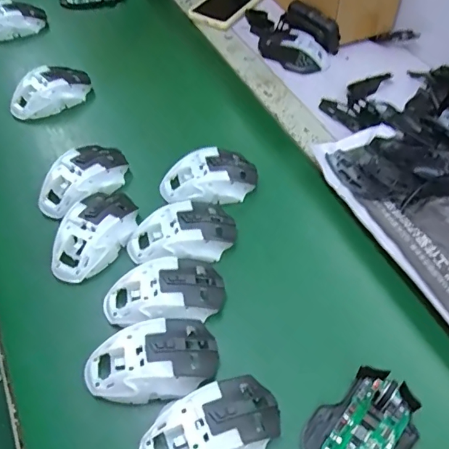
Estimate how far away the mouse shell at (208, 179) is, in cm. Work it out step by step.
Edges: (162, 178), (257, 182)
True size ≈ 11.3 cm
Size in the image = sqrt((257 - 162)^2 + (182 - 178)^2) = 95 px
Focal length ≈ 460 px
Distance = focal length * true size / size in the image = 460 * 11.3 / 95 = 54.7 cm
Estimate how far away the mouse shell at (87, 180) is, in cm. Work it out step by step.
Edges: (37, 204), (126, 160)
True size ≈ 11.8 cm
Size in the image = sqrt((126 - 37)^2 + (204 - 160)^2) = 99 px
Distance = focal length * true size / size in the image = 460 * 11.8 / 99 = 54.8 cm
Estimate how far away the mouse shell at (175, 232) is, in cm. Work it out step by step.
Edges: (129, 239), (236, 236)
True size ≈ 11.6 cm
Size in the image = sqrt((236 - 129)^2 + (239 - 236)^2) = 107 px
Distance = focal length * true size / size in the image = 460 * 11.6 / 107 = 49.9 cm
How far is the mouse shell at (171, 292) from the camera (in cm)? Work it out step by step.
Edges: (103, 300), (225, 293)
True size ≈ 12.0 cm
Size in the image = sqrt((225 - 103)^2 + (300 - 293)^2) = 122 px
Distance = focal length * true size / size in the image = 460 * 12.0 / 122 = 45.2 cm
